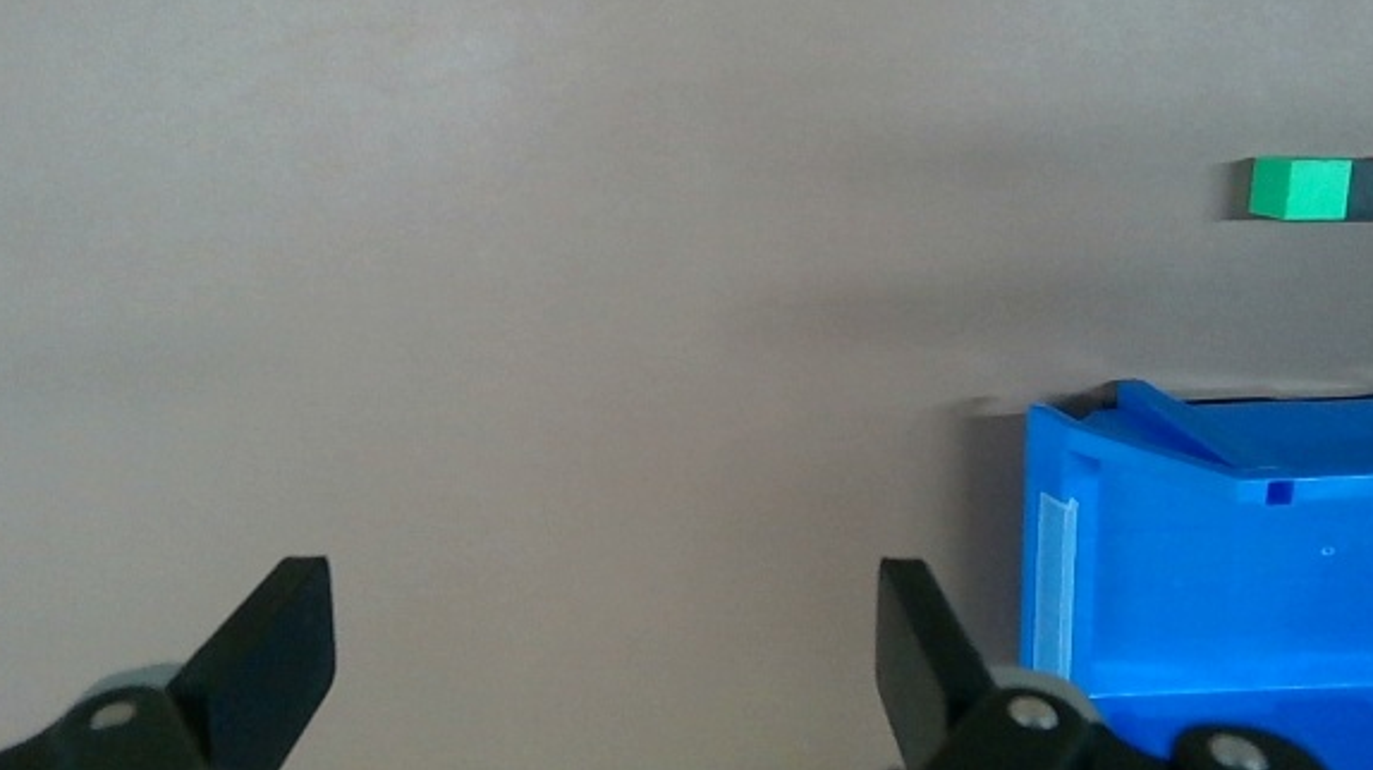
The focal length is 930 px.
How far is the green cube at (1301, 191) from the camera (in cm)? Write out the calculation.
True span ≈ 3.6 cm
Endpoints: (1301, 159), (1301, 221)
Span in pixels = 221 − 159 = 62 px
Depth = focal length × true span / span in pixels = 930 × 3.6 / 62 = 54.0 cm
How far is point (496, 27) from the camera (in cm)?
55.5
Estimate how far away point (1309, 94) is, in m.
0.55
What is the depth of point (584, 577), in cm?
61.1
